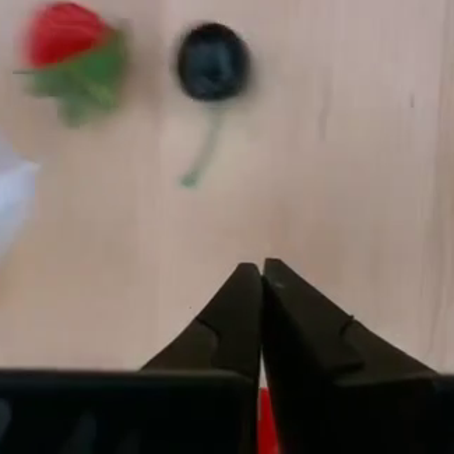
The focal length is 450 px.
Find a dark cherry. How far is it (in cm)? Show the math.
Pixel: (211, 56)
Edge pixels: (213, 23), (213, 101)
Span in the image = 101 - 23 = 78 px
True span ~ 2.4 cm
Distance from the camera = focal length * true span / span in the image = 450 * 2.4 / 78 = 13.8 cm
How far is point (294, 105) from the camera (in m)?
0.155
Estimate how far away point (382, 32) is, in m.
0.148
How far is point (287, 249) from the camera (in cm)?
16.0
